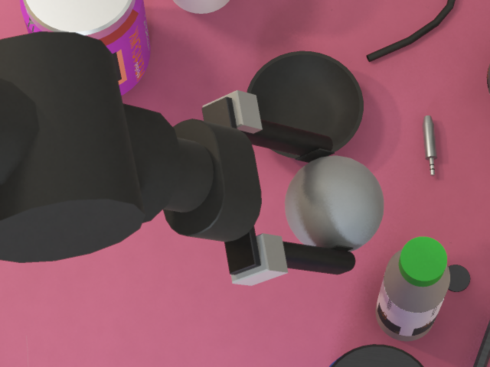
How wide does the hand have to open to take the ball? Maybe 7 cm.
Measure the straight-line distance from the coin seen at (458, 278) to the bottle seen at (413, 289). Around 12 cm.
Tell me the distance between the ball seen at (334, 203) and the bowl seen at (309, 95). Around 18 cm.
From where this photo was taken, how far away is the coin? Approximately 109 cm.
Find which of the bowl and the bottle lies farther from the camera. I think the bowl.
